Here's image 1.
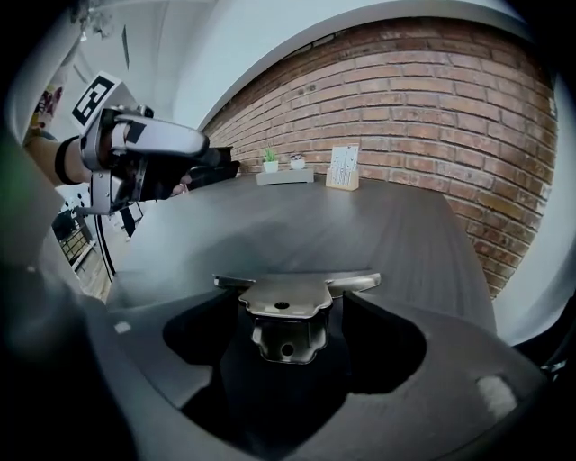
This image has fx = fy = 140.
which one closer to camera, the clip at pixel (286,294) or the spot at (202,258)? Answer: the clip at pixel (286,294)
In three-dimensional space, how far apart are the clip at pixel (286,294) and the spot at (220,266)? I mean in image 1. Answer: 108 mm
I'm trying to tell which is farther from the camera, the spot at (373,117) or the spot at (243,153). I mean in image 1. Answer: the spot at (243,153)
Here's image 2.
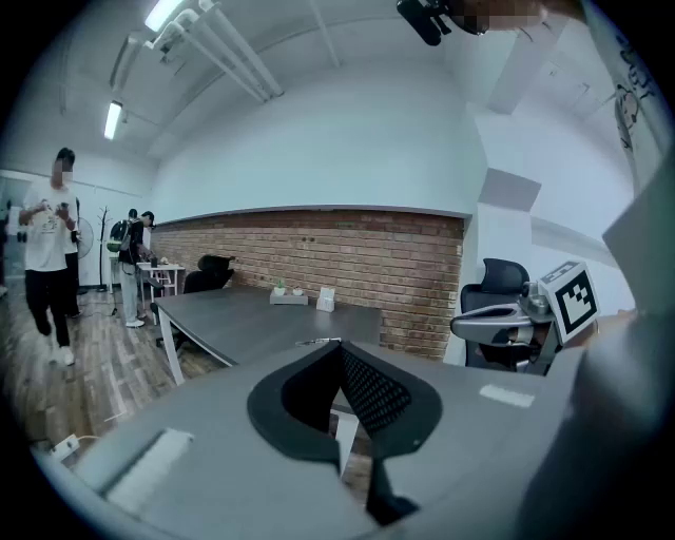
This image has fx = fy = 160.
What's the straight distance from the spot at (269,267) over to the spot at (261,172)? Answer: 801 mm
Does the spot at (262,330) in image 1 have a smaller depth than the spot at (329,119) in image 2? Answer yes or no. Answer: yes
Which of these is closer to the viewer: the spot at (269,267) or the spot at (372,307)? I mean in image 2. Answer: the spot at (372,307)
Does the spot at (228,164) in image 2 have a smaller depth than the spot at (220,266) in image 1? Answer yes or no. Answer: no
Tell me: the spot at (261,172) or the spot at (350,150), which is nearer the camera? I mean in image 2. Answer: the spot at (350,150)
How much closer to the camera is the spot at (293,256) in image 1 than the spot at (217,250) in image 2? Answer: 1304 mm
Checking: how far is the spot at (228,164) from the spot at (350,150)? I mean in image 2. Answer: 1242 mm
